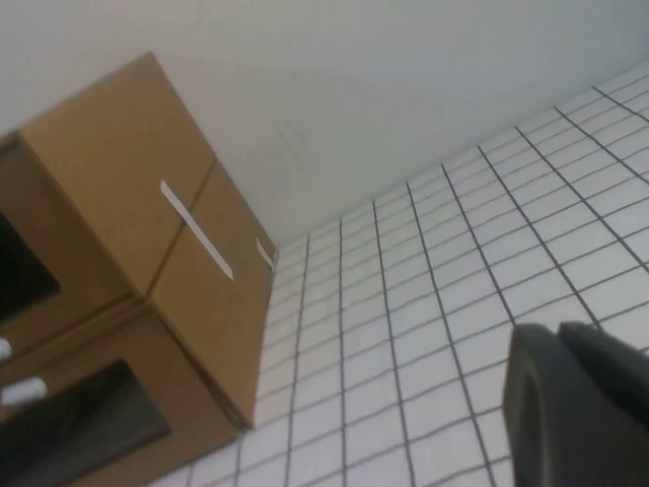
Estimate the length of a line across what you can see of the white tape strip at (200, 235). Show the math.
Actual size ~ 12.1 cm
Edge pixels: (161, 184), (233, 278)
Apparent size = sqrt((233 - 161)**2 + (278 - 184)**2) = 118 px
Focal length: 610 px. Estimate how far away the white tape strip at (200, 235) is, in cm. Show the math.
Depth = focal length * actual size / apparent size = 610 * 12.1 / 118 = 62.6 cm
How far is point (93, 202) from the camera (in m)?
0.451
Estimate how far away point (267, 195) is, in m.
0.796
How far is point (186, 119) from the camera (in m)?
0.729
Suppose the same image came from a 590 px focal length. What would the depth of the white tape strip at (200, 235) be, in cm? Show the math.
Depth = focal length * actual size / apparent size = 590 * 12.1 / 118 = 60.5 cm
